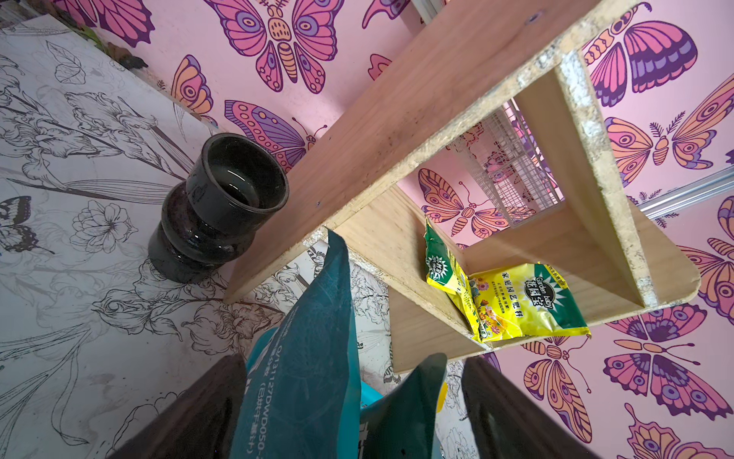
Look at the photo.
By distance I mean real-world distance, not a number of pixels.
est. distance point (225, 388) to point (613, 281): 19.4 in
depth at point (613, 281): 14.2 in
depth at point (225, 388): 3.1 in
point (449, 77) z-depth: 8.1 in
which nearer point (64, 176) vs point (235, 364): Point (235, 364)
